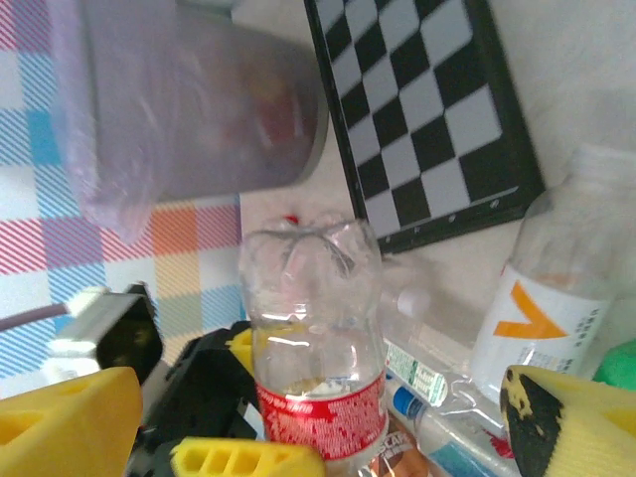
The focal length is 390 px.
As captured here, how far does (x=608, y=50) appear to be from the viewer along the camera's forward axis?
0.257 m

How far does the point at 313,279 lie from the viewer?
161 mm

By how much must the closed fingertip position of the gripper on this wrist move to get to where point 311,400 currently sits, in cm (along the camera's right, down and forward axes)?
(-0.2, 3.2, 6.8)

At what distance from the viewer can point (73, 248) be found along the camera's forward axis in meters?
0.677

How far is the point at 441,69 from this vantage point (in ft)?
1.038

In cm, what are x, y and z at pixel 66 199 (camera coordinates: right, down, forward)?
(-42.3, -6.9, 66.3)

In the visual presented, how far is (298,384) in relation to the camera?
16.2cm

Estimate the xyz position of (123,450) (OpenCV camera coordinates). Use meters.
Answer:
(-0.042, 0.047, 0.086)

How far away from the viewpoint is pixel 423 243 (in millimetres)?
364

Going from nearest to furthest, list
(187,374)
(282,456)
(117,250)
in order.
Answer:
1. (282,456)
2. (187,374)
3. (117,250)

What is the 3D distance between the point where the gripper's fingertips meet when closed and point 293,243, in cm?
8.0

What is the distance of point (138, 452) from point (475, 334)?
0.971ft

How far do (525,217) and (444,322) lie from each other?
0.163 metres

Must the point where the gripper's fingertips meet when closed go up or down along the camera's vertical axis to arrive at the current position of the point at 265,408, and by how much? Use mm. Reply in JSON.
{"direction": "down", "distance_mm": 41}

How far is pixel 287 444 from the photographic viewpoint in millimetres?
164

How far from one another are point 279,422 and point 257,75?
396 millimetres

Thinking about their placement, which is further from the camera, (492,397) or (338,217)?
(338,217)

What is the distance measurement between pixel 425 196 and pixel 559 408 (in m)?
0.288

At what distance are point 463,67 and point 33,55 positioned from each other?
0.666 meters

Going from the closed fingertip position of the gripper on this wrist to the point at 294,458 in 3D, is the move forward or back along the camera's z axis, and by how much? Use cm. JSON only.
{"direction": "forward", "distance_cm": 6.4}

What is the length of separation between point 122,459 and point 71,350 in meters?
0.098

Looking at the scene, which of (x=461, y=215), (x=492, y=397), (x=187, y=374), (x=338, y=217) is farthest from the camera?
(x=338, y=217)

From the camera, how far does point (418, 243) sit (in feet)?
1.187

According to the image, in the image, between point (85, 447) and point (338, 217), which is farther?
point (338, 217)

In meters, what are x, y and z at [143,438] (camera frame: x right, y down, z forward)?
(-0.084, 0.099, 0.192)

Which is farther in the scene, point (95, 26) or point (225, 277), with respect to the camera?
point (225, 277)

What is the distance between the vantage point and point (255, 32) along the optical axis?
477mm
